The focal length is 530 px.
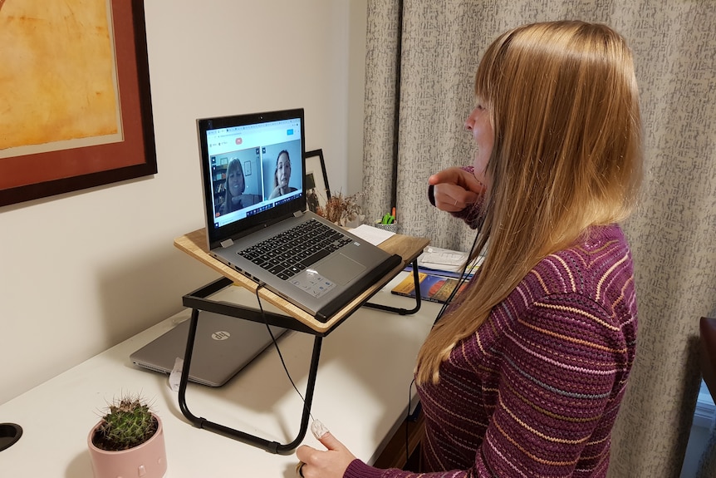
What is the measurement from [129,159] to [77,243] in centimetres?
21

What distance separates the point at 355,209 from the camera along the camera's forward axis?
1.70 metres

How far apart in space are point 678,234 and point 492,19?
0.81m

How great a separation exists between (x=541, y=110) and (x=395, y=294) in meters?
0.81

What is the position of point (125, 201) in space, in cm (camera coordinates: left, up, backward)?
(51, 8, -117)

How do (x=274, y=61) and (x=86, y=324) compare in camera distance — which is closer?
(x=86, y=324)

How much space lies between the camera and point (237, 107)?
1448 mm

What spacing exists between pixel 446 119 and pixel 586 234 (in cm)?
109

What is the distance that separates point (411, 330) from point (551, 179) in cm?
62

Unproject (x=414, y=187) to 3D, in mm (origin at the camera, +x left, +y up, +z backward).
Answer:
(-194, 175, -1804)

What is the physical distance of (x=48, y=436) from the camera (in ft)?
2.95

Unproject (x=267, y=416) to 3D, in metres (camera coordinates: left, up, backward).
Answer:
(0.16, -0.32, -0.96)

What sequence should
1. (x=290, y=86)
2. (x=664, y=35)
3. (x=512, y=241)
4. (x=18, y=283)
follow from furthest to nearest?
(x=290, y=86) > (x=664, y=35) > (x=18, y=283) > (x=512, y=241)

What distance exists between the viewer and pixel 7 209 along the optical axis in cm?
94

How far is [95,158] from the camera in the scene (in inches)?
42.2

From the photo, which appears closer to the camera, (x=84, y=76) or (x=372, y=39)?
(x=84, y=76)

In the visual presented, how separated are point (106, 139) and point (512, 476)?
3.18 ft

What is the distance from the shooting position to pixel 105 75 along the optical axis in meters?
1.07

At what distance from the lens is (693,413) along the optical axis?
5.03ft

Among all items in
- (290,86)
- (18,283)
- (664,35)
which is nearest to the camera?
(18,283)

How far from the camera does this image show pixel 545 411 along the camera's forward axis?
0.63 metres

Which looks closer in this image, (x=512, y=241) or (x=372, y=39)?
(x=512, y=241)

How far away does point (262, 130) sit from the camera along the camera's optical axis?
102cm
